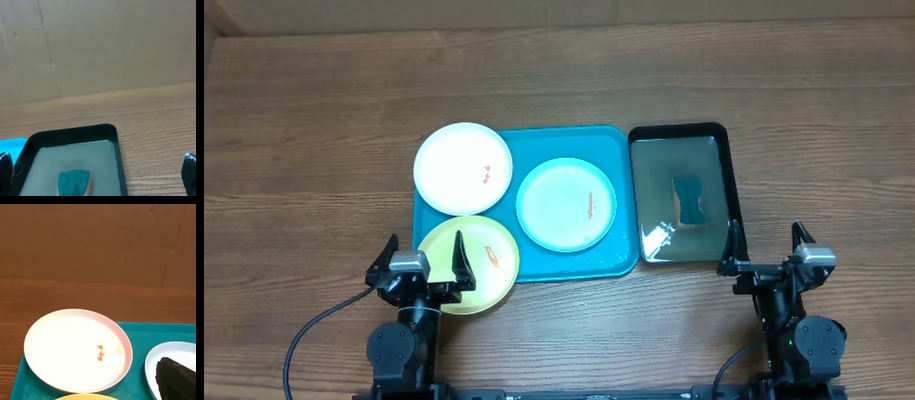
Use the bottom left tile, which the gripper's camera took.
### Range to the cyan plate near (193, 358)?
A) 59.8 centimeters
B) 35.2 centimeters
B)

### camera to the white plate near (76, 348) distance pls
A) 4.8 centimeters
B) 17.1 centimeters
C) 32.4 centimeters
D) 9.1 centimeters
C)

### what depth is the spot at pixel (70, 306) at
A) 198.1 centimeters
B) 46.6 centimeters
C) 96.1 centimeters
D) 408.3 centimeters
B)

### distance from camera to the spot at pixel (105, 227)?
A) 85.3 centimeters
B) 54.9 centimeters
B)

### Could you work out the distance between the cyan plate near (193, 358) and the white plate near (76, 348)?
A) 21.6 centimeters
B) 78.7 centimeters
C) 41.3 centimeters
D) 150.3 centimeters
A)

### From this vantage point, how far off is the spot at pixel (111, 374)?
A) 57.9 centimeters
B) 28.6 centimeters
B)

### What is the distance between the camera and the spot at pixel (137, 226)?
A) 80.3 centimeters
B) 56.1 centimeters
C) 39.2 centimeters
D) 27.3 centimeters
B)

